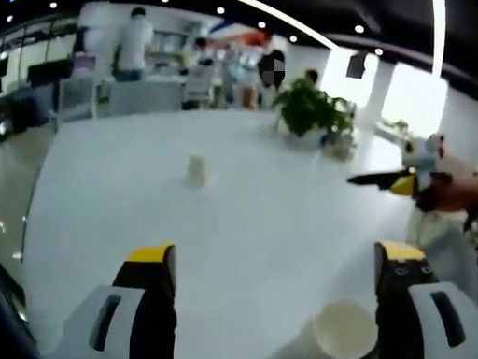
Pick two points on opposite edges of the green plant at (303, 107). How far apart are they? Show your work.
True span ~ 33.9 cm
Opposite edges: (279, 94), (345, 130)
Span in pixels = sqrt((345 - 279)**2 + (130 - 94)**2) = 75 px
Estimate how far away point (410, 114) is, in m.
4.131
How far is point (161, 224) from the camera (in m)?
0.323
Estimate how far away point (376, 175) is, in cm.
36.7
